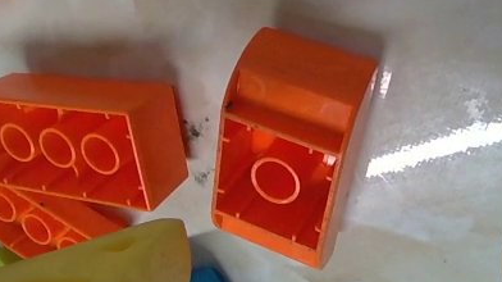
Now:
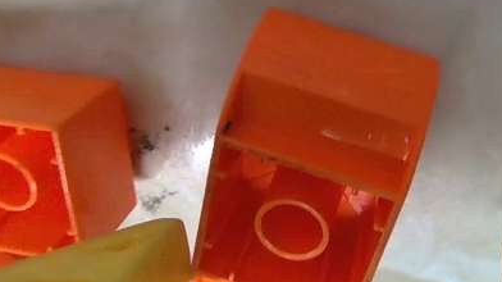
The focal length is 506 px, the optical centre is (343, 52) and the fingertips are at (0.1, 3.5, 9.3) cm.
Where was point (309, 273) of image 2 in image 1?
[289, 214]
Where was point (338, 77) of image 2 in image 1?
[302, 73]
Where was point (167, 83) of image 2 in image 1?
[205, 87]
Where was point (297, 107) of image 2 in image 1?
[275, 93]
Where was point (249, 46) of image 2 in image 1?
[244, 53]
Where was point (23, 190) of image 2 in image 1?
[111, 159]
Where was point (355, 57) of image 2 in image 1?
[317, 59]
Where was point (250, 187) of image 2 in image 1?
[251, 152]
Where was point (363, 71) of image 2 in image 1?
[320, 69]
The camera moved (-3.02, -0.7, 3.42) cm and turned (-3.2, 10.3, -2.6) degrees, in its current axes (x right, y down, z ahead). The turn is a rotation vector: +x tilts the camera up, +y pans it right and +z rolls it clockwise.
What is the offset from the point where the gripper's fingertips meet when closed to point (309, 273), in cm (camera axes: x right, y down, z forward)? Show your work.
Same point in image 1: (289, 214)
Lens distortion: small
With the camera's turn undone = (289, 214) rotated by (3.2, -10.3, 2.6) degrees = (189, 184)
Disparity in x = 189 - 309 = -120 px
Pixels from centre = 189 - 343 = -154 px
Depth = (focal length * move right - pixels from centre * move ahead) / disparity = (506 * (-3.02) - (-154) * 3.42) / (-120) = (-1528.12 - (-526.68)) / (-120) = -1001.44 / (-120) = 8.3 cm
Right of the camera = (x - centre x) * depth / focal length = (309 - 343) * 8.3 / 506 = -0.6 cm
Down from the camera = (y - centre y) * depth / focal length = (273 - 52) * 8.3 / 506 = 3.6 cm
From the fingertips = (right, down, depth) - fingertips = (-0.6, 3.6, 8.3) - (0.1, 3.5, 9.3) = (-0.7, 0.1, -1.0) cm
Would closing now pinch that exact spot? yes
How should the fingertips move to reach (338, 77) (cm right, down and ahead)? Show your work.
Same point in image 1: (302, 73)
Lens distortion: small
With the camera's turn undone = (302, 73) rotated by (3.2, -10.3, 2.6) degrees = (208, 41)
Disparity in x = 208 - 338 = -130 px
Pixels from centre = 208 - 343 = -135 px
Depth = (focal length * move right - pixels from centre * move ahead) / disparity = (506 * (-3.02) - (-135) * 3.42) / (-130) = (-1528.12 - (-461.7)) / (-130) = -1066.42 / (-130) = 8.2 cm
Right of the camera = (x - centre x) * depth / focal length = (338 - 343) * 8.2 / 506 = -0.1 cm
Down from the camera = (y - centre y) * depth / focal length = (77 - 52) * 8.2 / 506 = 0.4 cm
From the fingertips = (right, down, depth) - fingertips = (-0.1, 0.4, 8.2) - (0.1, 3.5, 9.3) = (-0.2, -3.1, -1.1) cm
Would closing now pinch that exact spot? no
